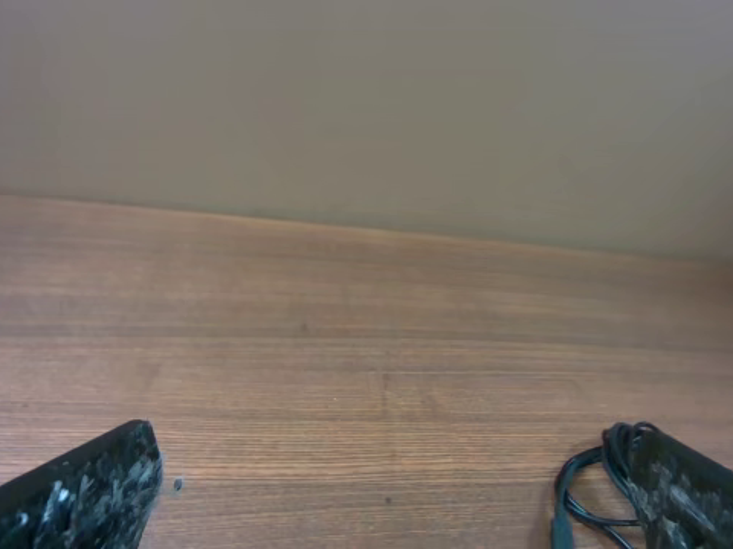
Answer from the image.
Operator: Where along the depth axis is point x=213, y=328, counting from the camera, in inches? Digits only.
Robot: 16.4
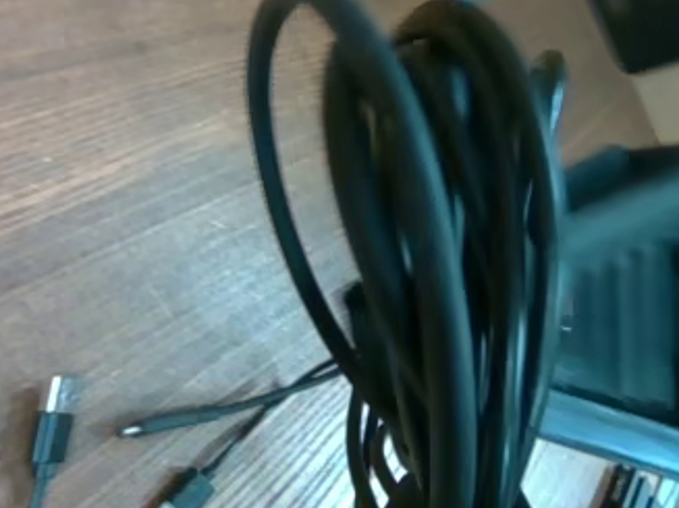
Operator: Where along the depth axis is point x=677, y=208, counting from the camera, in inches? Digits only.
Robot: 4.2
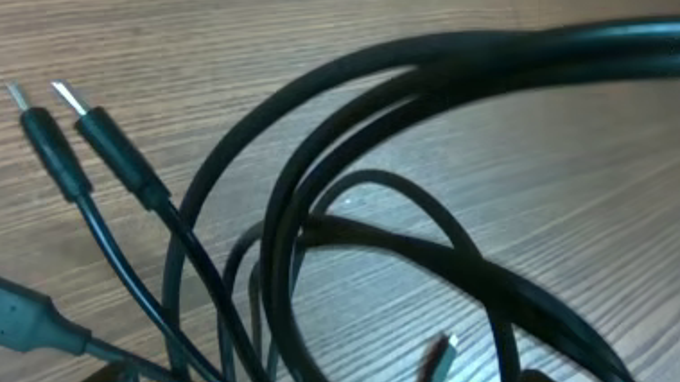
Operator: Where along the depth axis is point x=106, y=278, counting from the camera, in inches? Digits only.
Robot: 9.5
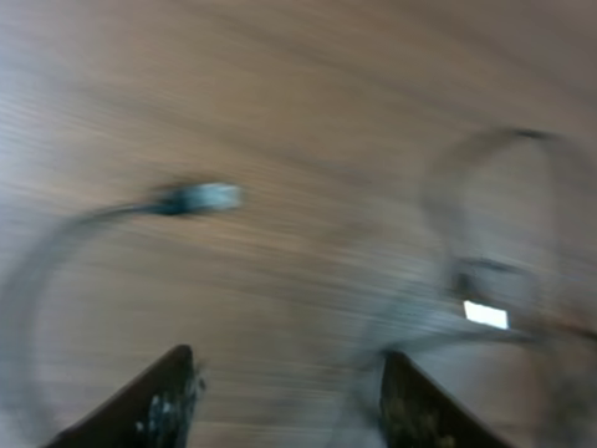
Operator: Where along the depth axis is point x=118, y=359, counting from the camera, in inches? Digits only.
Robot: 7.1
